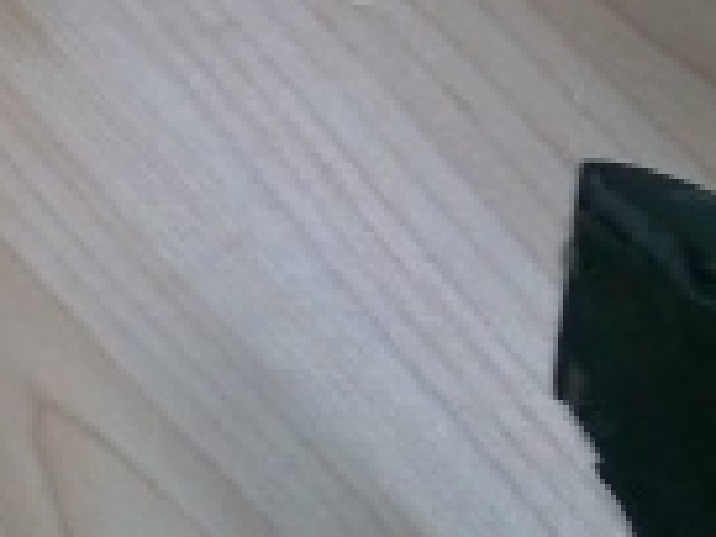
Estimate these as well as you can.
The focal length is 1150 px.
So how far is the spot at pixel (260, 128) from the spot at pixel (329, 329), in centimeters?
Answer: Approximately 3.5 cm.
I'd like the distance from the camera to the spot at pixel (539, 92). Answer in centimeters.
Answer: It's about 18.6 cm away.
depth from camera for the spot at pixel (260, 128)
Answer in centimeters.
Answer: Somewhere near 18.1 cm.
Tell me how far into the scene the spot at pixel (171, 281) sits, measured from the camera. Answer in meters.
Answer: 0.170 m or so.
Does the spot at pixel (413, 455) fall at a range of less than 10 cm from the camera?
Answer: No.
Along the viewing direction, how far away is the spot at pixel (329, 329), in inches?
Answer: Roughly 6.6 in from the viewpoint.
